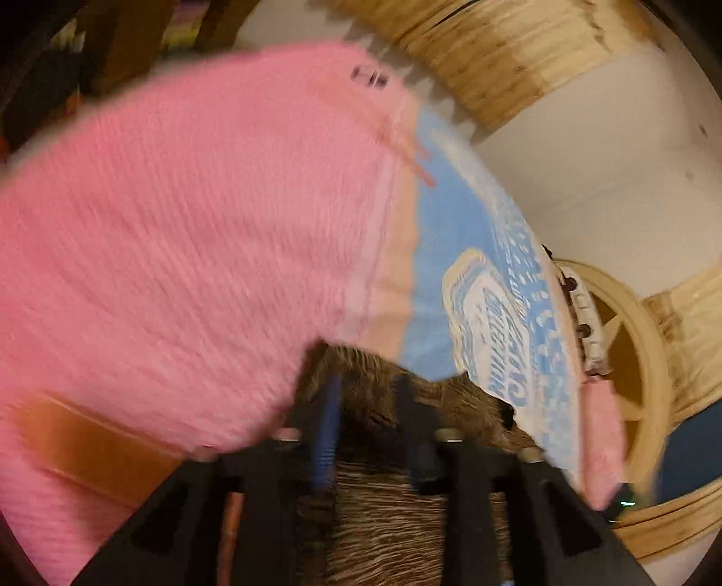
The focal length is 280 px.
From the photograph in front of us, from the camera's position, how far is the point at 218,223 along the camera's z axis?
147 mm

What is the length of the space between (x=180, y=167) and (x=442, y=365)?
0.272 meters

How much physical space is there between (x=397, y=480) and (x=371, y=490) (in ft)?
0.076

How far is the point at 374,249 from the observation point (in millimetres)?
239

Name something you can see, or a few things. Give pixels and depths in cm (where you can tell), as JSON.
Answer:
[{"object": "round headboard", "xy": [632, 360]}, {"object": "blanket", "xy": [189, 235], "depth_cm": 13.2}, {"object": "brown knit garment", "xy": [392, 509], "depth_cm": 14.5}]

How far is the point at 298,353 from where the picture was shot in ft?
0.513

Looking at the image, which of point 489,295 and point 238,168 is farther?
point 489,295

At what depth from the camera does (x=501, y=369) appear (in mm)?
344

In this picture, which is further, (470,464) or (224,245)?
(224,245)

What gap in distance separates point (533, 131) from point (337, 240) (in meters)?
2.064

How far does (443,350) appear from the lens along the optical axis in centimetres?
26.0

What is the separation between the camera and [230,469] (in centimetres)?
6.4

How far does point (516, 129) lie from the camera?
1.405 meters

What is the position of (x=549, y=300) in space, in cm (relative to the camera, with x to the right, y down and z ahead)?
(64.0, -3.6, 80.3)

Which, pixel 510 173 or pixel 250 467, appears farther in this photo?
pixel 510 173

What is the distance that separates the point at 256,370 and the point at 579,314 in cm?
150.7

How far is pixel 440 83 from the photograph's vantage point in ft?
4.270

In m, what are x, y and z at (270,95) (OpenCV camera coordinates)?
(-0.107, -0.245, 0.231)
